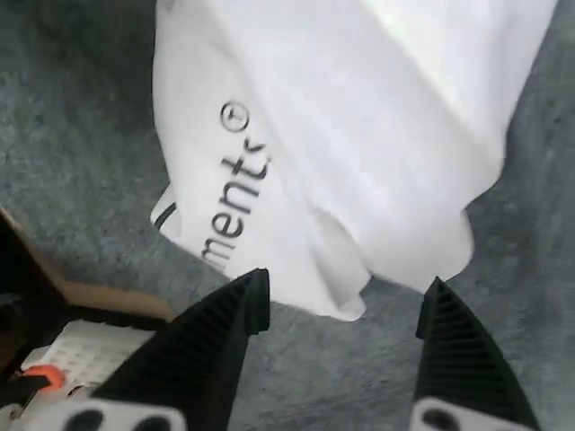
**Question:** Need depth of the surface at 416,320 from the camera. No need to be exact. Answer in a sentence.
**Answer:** The range from the camera to the surface at 416,320 is 24 cm.

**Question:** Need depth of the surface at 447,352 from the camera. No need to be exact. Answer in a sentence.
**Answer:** The range from the camera to the surface at 447,352 is 9 cm.

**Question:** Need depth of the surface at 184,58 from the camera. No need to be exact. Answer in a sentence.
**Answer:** The range from the camera to the surface at 184,58 is 15 cm.

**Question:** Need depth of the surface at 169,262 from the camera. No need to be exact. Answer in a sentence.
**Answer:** The range from the camera to the surface at 169,262 is 23 cm.

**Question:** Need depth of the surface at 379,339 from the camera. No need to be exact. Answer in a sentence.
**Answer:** The range from the camera to the surface at 379,339 is 25 cm.

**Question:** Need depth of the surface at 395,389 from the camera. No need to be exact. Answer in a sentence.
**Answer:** The range from the camera to the surface at 395,389 is 27 cm.

